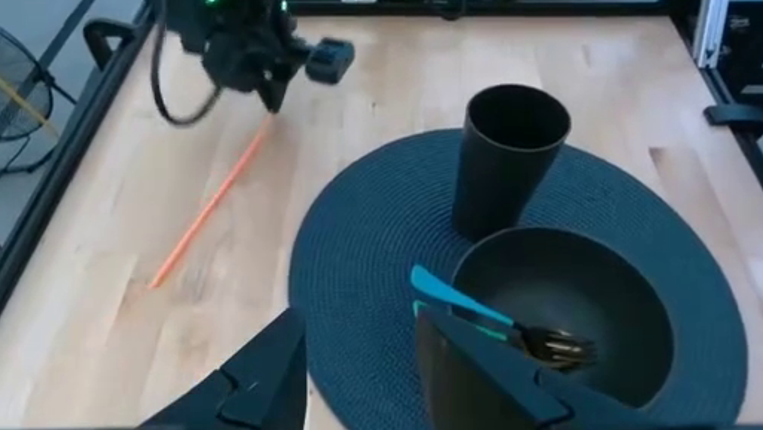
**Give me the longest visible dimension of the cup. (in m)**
Around 0.139 m long.

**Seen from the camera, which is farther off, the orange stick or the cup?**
I'd go with the orange stick.

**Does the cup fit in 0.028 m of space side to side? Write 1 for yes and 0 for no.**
0

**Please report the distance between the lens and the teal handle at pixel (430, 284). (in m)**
Its depth is about 0.334 m.

